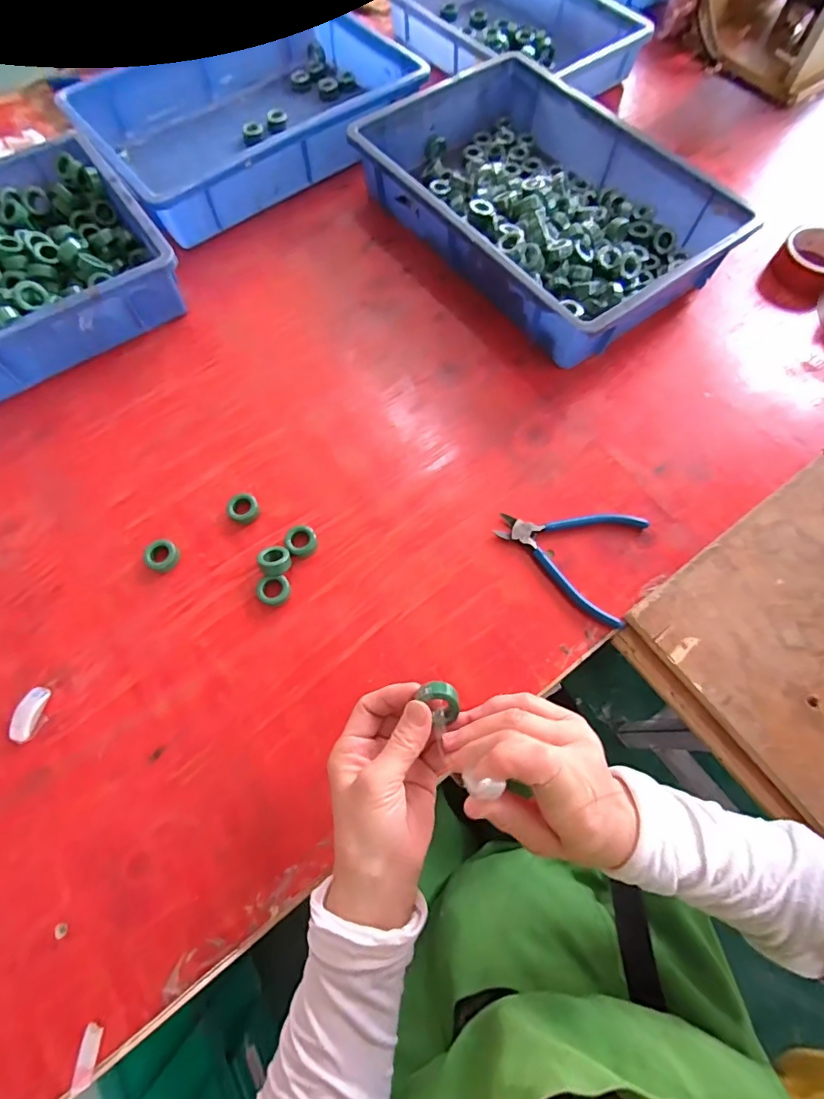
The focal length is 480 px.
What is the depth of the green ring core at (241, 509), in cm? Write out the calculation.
Edge pixels: (225, 509), (260, 509)
Actual span ≈ 3.5 cm
Span in pixels = 260 − 225 = 35 px
Distance from the camera = focal length × actual span / span in pixels = 480 × 3.5 / 35 = 48.0 cm
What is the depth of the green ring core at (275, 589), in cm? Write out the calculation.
Edge pixels: (255, 590), (291, 590)
Actual span ≈ 3.5 cm
Span in pixels = 291 − 255 = 36 px
Distance from the camera = focal length × actual span / span in pixels = 480 × 3.5 / 36 = 46.7 cm
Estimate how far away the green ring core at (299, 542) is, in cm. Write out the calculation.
Edge pixels: (283, 542), (318, 542)
Actual span ≈ 3.4 cm
Span in pixels = 318 − 283 = 35 px
Distance from the camera = focal length × actual span / span in pixels = 480 × 3.4 / 35 = 46.6 cm
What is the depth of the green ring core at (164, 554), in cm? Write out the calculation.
Edge pixels: (142, 556), (180, 556)
Actual span ≈ 3.7 cm
Span in pixels = 180 − 142 = 38 px
Distance from the camera = focal length × actual span / span in pixels = 480 × 3.7 / 38 = 46.7 cm
